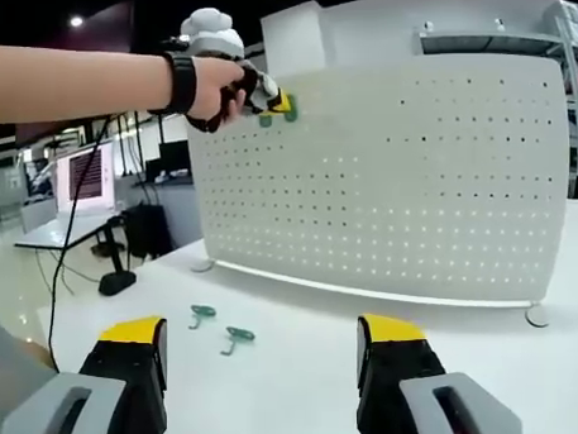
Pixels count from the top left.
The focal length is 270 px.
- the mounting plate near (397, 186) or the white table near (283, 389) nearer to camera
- The white table.
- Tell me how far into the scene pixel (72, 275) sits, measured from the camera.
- 211.6cm.
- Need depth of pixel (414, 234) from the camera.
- 37.1cm.
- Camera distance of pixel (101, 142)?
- 68.9cm.
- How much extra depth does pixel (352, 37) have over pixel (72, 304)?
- 193.0cm.
